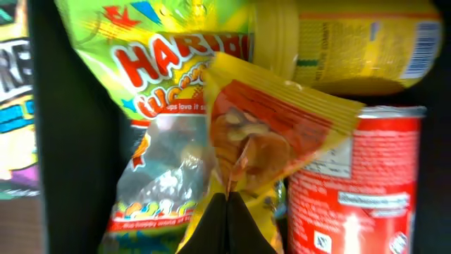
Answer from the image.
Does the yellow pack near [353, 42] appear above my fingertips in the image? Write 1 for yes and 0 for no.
1.
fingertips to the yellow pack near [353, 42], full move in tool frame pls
In the gripper frame, the offset from the fingertips to the yellow pack near [353, 42] is 2.5 inches to the right, 2.4 inches up and 1.8 inches forward.
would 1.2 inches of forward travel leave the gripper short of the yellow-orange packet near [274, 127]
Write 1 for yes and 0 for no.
0
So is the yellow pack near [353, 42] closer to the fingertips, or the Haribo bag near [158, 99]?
Closest is the Haribo bag.
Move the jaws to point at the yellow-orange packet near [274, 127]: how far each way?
I'd say 0.9 inches to the right and 1.2 inches up.
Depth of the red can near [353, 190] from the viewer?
I'd estimate 4.3 inches.
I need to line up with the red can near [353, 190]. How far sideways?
Should be 2.5 inches to the right.
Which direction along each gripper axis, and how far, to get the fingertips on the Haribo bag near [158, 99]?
Measured from the fingertips in gripper coordinates, the Haribo bag near [158, 99] lies 1.5 inches to the left, 1.2 inches up and 2.3 inches forward.
